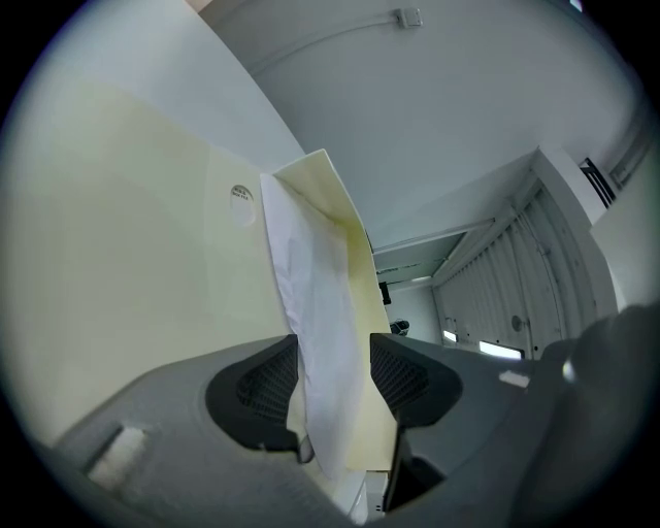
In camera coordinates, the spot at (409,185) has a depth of 39.4 inches.
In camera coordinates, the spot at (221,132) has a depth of 3.7 inches.
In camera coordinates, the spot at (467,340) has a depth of 114.9 inches.
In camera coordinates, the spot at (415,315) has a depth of 173.5 inches.
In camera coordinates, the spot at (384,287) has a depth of 120.0 inches.
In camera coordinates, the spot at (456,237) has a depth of 89.1 inches.
